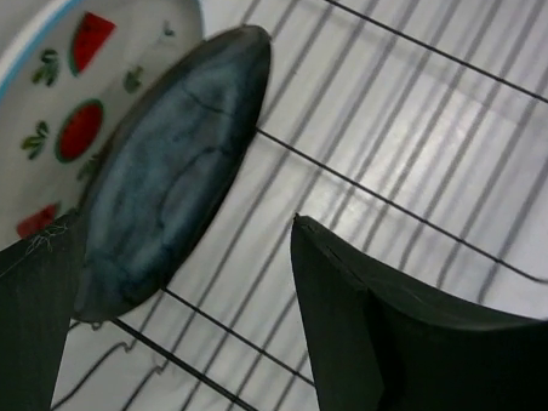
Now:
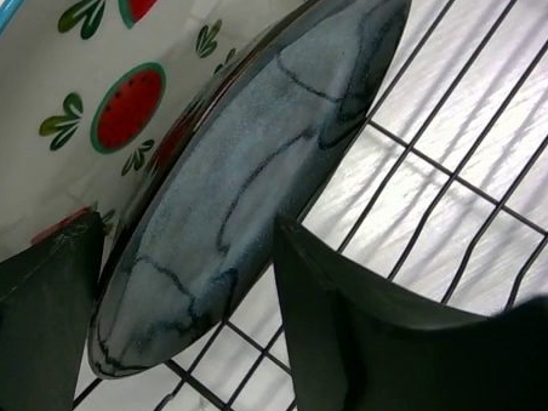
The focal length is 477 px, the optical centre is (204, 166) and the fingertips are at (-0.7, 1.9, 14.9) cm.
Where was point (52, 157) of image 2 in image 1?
[30, 164]
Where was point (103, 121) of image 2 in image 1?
[63, 140]
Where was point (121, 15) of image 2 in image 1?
[71, 70]
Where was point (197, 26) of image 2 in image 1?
[123, 72]
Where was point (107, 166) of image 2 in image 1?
[66, 172]
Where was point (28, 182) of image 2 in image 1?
[14, 182]
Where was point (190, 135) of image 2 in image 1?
[115, 143]
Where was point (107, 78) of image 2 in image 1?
[63, 110]
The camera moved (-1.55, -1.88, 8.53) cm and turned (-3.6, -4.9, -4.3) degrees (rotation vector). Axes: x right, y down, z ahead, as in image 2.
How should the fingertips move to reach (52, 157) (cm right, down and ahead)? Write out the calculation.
In image 1: (30, 164)
Lens distortion: small
Corrected for the turn = (30, 164) rotated by (3.6, 4.9, 4.3) degrees = (76, 123)
Disparity in y = 123 − 157 = -34 px
Pixels from centre = 123 − 166 = -43 px
Depth = (focal length × move down − pixels from centre × move ahead) ÷ disparity = (477 × (-1.88) − (-43) × 8.53) ÷ (-34) = (-896.76 − (-366.79)) ÷ (-34) = -529.97 ÷ (-34) = 15.6 cm
Right of the camera = (x − centre x) × depth ÷ focal length = (52 − 204) × 15.6 ÷ 477 = -5.0 cm
Down from the camera = (y − centre y) × depth ÷ focal length = (157 − 166) × 15.6 ÷ 477 = -0.3 cm
From the fingertips = (right, down, depth) − fingertips = (-5.0, -0.3, 15.6) − (-0.7, 1.9, 14.9) = (-4.3, -2.2, 0.7) cm
Between the fingers? no
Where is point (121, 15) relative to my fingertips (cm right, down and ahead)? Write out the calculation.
In image 1: (71, 70)
Lens distortion: small
Corrected for the turn = (71, 70) rotated by (3.6, 4.9, 4.3) degrees = (121, 32)
Disparity in y = 32 − 15 = 17 px
Pixels from centre = 32 − 166 = -134 px
Depth = (focal length × move down − pixels from centre × move ahead) ÷ disparity = (477 × (-1.88) − (-134) × 8.53) ÷ 17 = (-896.76 − (-1143.02)) ÷ 17 = 246.26 ÷ 17 = 14.5 cm
Right of the camera = (x − centre x) × depth ÷ focal length = (121 − 204) × 14.5 ÷ 477 = -2.5 cm
Down from the camera = (y − centre y) × depth ÷ focal length = (15 − 166) × 14.5 ÷ 477 = -4.6 cm
From the fingertips = (right, down, depth) − fingertips = (-2.5, -4.6, 14.5) − (-0.7, 1.9, 14.9) = (-1.8, -6.5, -0.4) cm
Between the fingers? no
